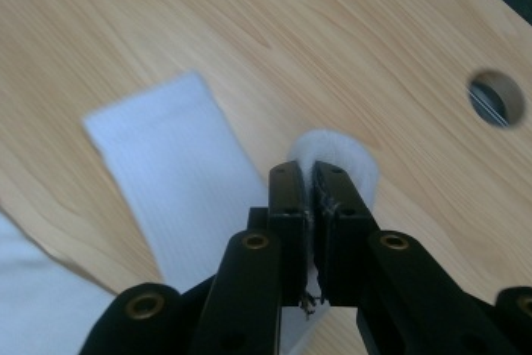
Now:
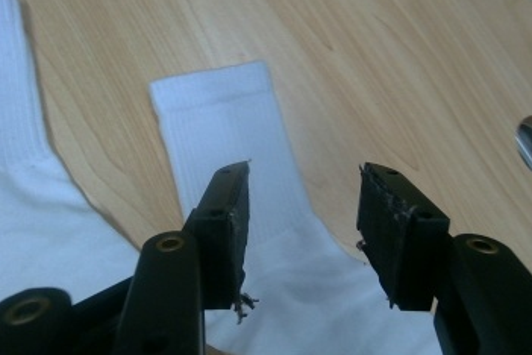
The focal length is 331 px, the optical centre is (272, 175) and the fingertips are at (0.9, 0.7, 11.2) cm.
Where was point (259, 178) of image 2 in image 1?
[220, 190]
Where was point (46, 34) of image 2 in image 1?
out of view
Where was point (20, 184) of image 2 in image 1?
out of view
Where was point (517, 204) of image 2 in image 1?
[484, 159]
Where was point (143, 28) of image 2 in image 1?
[71, 64]
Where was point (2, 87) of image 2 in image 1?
out of view
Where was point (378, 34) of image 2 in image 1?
[312, 22]
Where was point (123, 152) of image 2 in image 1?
[75, 195]
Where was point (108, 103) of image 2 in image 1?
[49, 149]
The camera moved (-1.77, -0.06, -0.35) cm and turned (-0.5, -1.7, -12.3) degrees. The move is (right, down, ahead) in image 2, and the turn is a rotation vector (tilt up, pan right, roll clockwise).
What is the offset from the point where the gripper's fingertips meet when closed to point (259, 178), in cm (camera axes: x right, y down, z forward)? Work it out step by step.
In image 1: (220, 190)
Lens distortion: small
With the camera's turn undone = (220, 190) rotated by (0.5, 1.7, 12.3) degrees = (228, 177)
Parallax in x = 228 - 259 = -31 px
Pixels from centre = 228 - 272 = -44 px
Depth = (focal length · move right - pixels from centre · move ahead) / parallax = (331 · (-1.77) - (-44) · (-0.35)) / (-31) = (-585.87 - 15.4) / (-31) = -601.27 / (-31) = 19.4 cm
Right of the camera = (x - centre x) · depth / focal length = (259 - 272) · 19.4 / 331 = -0.8 cm
Down from the camera = (y - centre y) · depth / focal length = (178 - 175) · 19.4 / 331 = 0.2 cm
From the fingertips = (right, down, depth) - fingertips = (-0.8, 0.2, 19.4) - (0.9, 0.7, 11.2) = (-1.7, -0.5, 8.2) cm
Would the fingertips close on that exact spot? no
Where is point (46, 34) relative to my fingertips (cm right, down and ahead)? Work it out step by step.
In image 1: out of view, so can't triangulate
Depth ≈ 18.6 cm
Right of the camera ≈ -12.9 cm
Down from the camera ≈ -8.1 cm
From the fingertips = (right, down, depth) - fingertips = (-12.9, -8.1, 18.6) - (0.9, 0.7, 11.2) = (-13.8, -8.8, 7.4) cm
Would the fingertips close on that exact spot? no
